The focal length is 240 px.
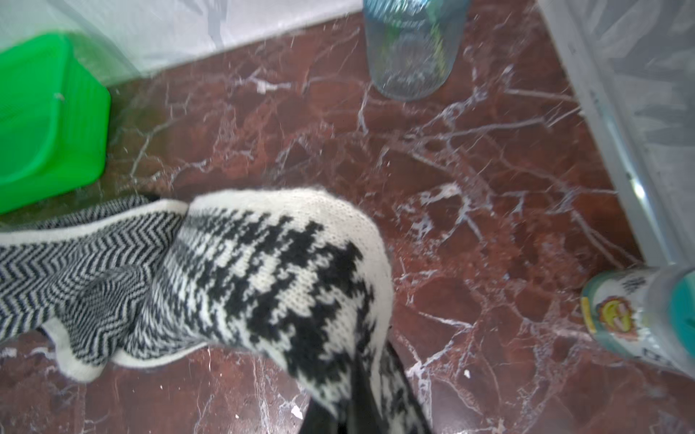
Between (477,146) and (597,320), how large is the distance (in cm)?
21.3

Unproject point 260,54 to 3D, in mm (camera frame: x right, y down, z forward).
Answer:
(-143, -278, 442)

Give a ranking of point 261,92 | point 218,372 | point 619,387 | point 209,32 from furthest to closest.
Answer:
point 209,32, point 261,92, point 218,372, point 619,387

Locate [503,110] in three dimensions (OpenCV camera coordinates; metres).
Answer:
(0.222, -0.137, 0.329)

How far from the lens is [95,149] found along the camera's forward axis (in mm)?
428

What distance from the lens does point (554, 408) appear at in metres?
0.246

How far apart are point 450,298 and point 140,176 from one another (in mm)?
524

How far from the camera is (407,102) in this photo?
0.361 m

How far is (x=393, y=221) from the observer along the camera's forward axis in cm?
32.2

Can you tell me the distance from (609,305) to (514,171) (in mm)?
157

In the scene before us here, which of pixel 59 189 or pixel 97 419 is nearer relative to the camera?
pixel 97 419

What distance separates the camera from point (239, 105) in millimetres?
423

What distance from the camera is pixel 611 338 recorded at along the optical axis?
231 millimetres

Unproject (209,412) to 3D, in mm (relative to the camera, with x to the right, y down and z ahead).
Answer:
(-164, 229, 309)

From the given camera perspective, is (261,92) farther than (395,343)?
Yes

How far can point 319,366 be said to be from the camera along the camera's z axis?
6.7 centimetres

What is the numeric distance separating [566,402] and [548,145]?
268 millimetres

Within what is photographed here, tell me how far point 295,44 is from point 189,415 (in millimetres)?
549

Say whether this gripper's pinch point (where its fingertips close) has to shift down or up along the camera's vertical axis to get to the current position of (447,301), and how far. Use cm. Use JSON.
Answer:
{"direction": "down", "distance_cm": 4.0}

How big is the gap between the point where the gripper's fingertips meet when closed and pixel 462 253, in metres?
0.251

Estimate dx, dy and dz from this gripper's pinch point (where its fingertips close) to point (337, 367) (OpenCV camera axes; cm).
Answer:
(-0.1, -1.2, -2.7)

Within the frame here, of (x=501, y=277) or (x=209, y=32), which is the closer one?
(x=501, y=277)

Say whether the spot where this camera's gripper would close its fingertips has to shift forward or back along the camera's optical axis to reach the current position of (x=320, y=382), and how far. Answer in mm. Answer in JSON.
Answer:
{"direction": "back", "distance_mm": 28}

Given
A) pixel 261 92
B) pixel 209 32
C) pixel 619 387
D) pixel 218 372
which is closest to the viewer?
pixel 619 387

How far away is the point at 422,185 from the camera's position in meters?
0.326

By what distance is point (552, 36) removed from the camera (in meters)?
0.341

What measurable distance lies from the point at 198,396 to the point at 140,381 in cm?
9.5
